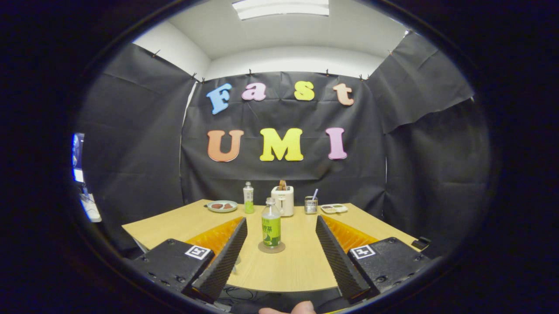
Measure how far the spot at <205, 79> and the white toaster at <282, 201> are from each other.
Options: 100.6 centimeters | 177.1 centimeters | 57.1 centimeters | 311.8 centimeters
177.1 centimeters
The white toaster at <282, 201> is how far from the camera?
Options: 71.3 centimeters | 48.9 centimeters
71.3 centimeters
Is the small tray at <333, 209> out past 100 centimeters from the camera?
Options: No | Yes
No
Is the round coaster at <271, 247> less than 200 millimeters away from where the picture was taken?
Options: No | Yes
No
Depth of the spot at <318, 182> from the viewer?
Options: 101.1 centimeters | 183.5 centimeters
101.1 centimeters
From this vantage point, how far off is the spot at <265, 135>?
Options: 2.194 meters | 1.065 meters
1.065 meters
